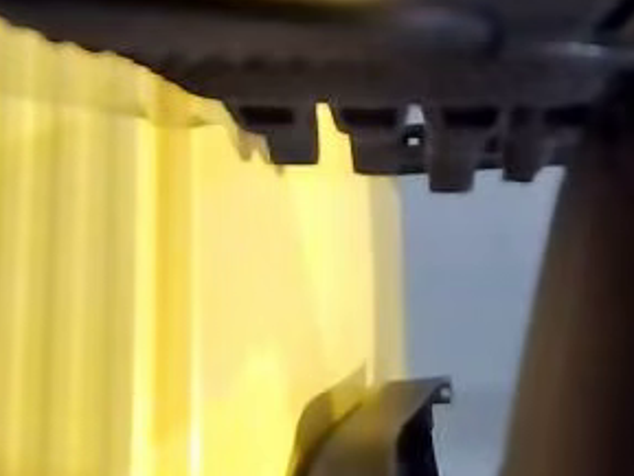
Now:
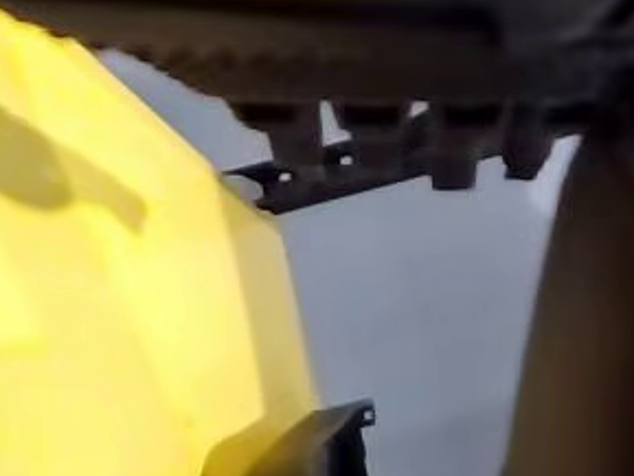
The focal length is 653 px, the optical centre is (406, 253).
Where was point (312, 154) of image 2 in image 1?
on the gripper
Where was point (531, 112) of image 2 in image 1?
on the gripper
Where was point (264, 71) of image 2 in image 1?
on the gripper
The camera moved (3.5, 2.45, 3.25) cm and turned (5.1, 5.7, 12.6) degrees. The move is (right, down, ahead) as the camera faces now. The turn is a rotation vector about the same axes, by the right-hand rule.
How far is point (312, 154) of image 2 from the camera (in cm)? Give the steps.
In image 1: it moves with the camera, so can't triangulate
Depth by eye ≈ 10.2 cm
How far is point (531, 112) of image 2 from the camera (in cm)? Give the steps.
In image 1: it moves with the camera, so can't triangulate
Depth by eye ≈ 8.8 cm
